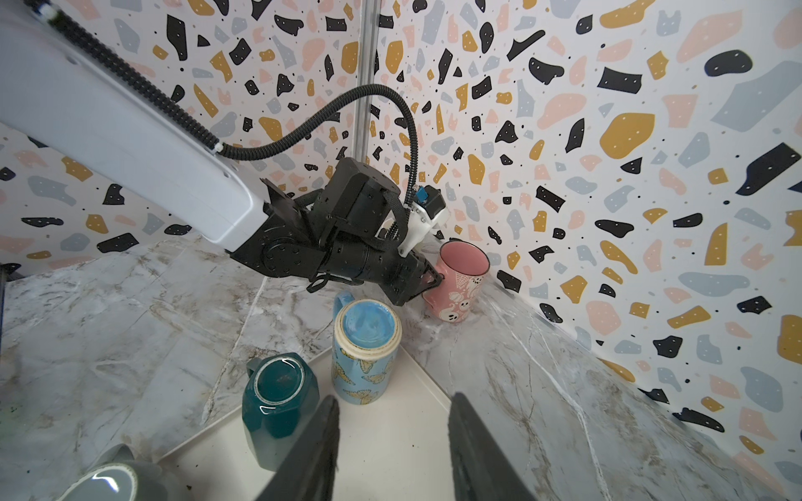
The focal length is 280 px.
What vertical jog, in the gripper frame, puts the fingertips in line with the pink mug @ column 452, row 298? 19.8 centimeters down
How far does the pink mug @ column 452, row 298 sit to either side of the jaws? 10.2 centimeters to the right
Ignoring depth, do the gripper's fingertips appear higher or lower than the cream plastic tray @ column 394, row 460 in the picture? higher
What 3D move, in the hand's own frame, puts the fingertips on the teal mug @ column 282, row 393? 10.6 centimeters to the left, then 15.2 centimeters down, then 12.3 centimeters forward
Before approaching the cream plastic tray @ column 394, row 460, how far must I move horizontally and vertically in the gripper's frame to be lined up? 0.1 centimeters to the right, then 28.2 centimeters down
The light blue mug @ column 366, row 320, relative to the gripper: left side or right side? left
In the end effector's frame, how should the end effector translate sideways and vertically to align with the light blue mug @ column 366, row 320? 3.3 centimeters to the left, then 14.6 centimeters down
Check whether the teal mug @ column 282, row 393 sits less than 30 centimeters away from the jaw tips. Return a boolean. true
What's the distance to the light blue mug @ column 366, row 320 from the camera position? approximately 35.1 centimeters
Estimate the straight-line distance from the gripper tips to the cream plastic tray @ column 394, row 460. approximately 31.3 centimeters
